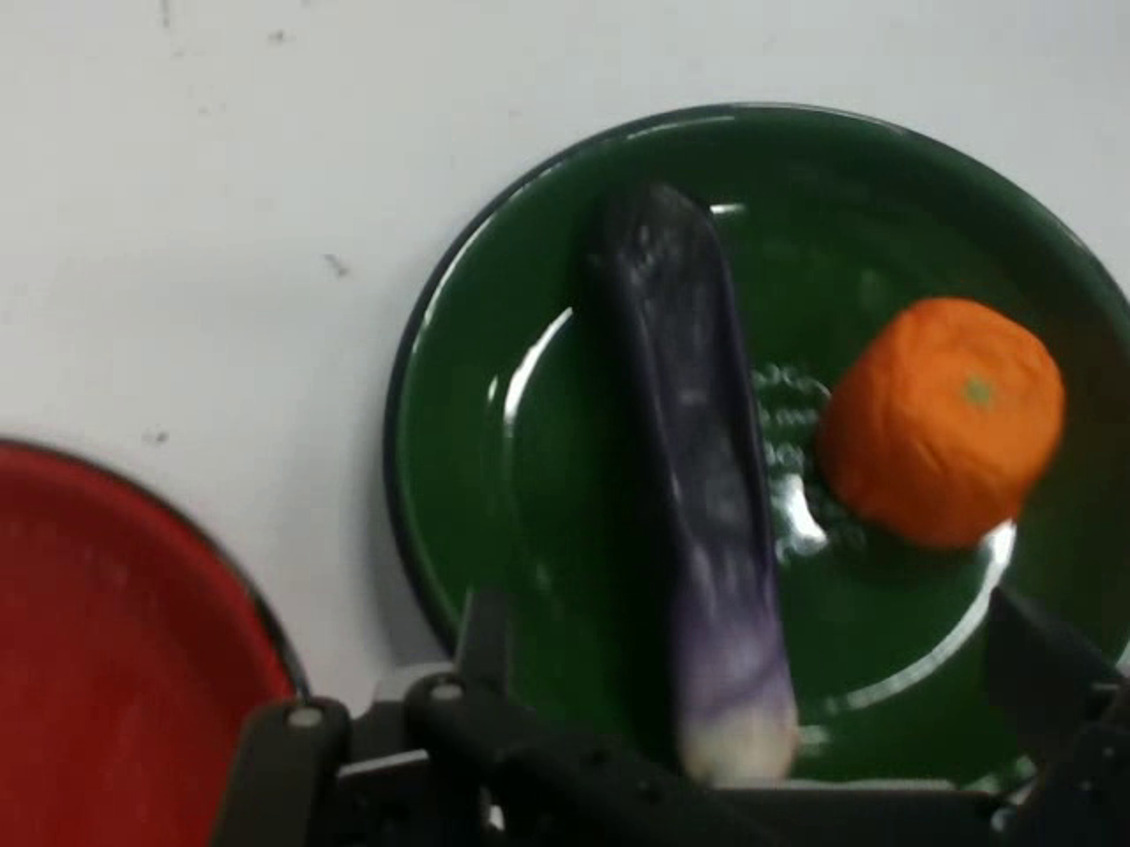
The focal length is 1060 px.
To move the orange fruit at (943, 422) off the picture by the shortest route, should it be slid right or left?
Right.
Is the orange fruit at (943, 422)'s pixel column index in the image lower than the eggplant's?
No.
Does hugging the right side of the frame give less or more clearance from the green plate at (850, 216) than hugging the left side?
Less.
